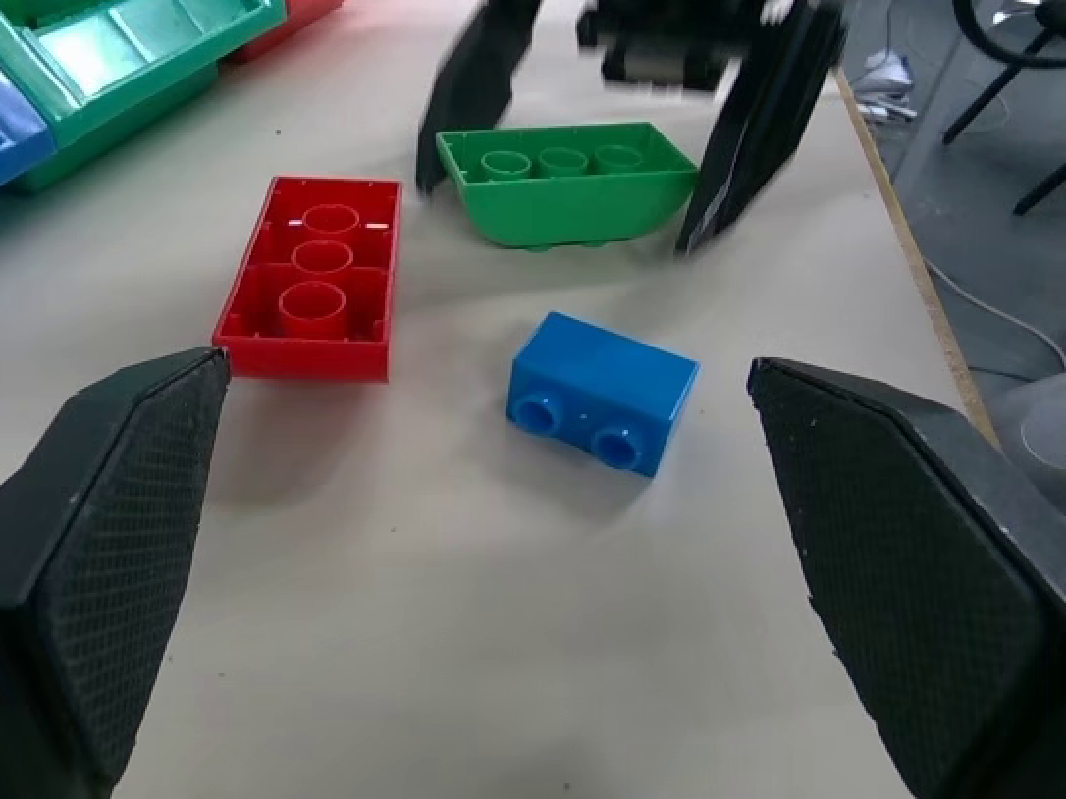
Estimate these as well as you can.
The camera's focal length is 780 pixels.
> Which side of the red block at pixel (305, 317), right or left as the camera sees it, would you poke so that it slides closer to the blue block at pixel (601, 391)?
Left.
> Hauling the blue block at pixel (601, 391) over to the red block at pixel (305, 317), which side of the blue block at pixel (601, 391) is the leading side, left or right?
Left.
